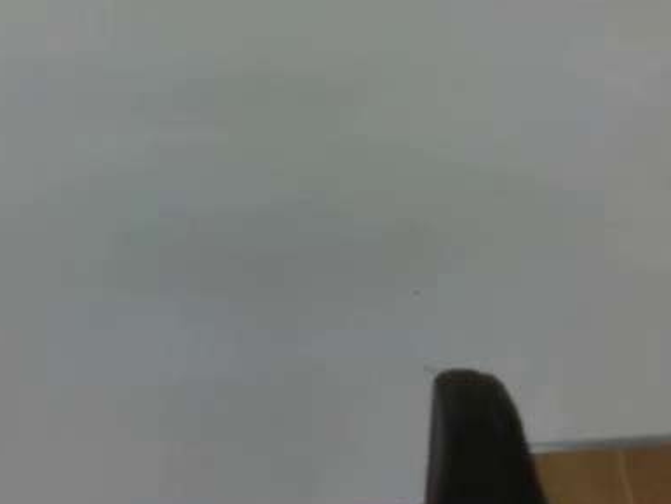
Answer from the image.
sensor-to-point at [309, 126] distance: 47.1 cm
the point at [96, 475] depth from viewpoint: 40.9 cm
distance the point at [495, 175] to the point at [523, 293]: 5.5 cm
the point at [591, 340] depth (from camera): 44.1 cm
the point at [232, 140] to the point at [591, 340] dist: 17.3 cm
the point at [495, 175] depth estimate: 46.7 cm
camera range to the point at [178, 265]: 44.3 cm
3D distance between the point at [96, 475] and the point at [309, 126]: 17.4 cm
